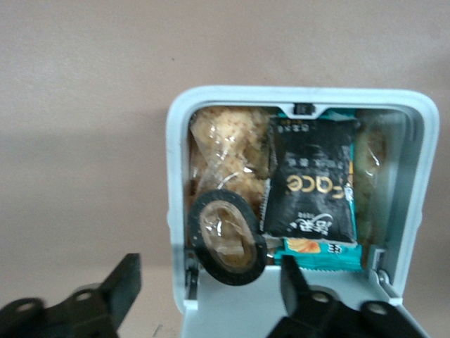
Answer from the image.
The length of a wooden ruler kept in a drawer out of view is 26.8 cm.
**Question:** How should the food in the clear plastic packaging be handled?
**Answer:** It should be grasped gently so that the contents are not crushed.

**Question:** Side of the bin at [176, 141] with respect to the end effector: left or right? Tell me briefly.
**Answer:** In the photo, the bin at [176, 141] is found to the left of the gripper.

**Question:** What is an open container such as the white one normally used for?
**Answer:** It is normally used for holding or storing small items.

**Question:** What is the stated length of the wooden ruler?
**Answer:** The stated length of the wooden ruler is 26.8 cm.

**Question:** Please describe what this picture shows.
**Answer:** The picture shows an open white container on a plain surface, holding packaged snacks and a black ring-shaped object, with dark gripper fingers visible at the lower edge.

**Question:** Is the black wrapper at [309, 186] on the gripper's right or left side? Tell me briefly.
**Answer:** To line up with the black wrapper at [309, 186], the gripper must shift right.

